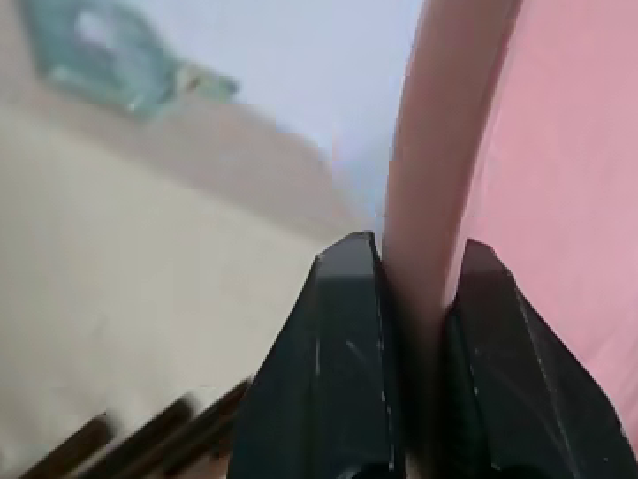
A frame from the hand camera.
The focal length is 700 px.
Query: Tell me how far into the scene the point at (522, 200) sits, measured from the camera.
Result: 128 mm
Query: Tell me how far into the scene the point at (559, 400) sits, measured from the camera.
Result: 67 mm
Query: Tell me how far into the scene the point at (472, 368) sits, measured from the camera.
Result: 68 mm
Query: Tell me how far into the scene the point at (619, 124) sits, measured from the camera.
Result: 154 mm
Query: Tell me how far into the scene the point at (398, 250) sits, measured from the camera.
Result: 77 mm
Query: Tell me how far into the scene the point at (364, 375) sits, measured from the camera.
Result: 66 mm
